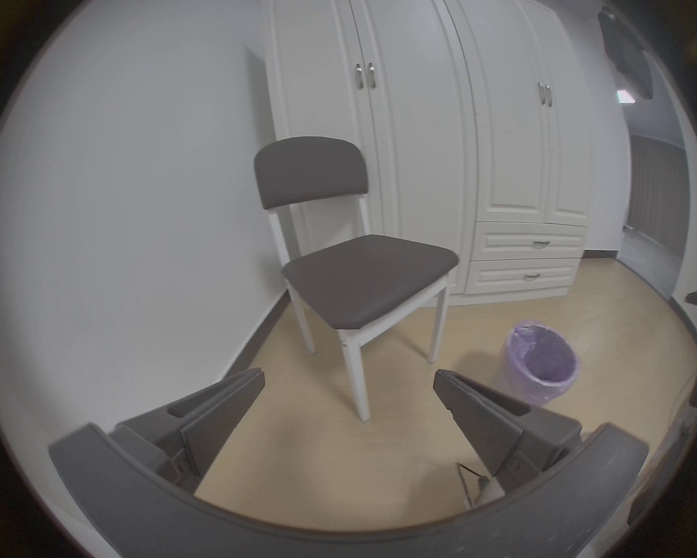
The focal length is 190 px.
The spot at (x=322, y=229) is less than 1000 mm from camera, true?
yep

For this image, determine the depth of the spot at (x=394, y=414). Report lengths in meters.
0.50

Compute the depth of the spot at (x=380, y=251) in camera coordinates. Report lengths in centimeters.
53

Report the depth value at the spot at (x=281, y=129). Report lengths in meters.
0.61

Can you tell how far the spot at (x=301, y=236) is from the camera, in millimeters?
839

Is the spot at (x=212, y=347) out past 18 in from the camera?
yep

